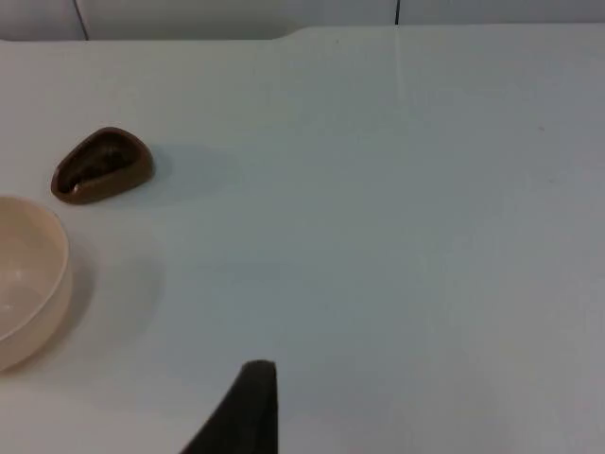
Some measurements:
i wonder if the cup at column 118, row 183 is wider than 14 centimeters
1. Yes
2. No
2
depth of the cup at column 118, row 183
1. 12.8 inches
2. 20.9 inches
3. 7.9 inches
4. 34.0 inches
2
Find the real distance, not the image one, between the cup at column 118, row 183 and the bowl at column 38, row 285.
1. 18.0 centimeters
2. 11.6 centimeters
2
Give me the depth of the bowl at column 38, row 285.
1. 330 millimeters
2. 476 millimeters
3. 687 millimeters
2
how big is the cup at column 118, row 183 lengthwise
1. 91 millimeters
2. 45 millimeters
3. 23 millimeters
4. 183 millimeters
1
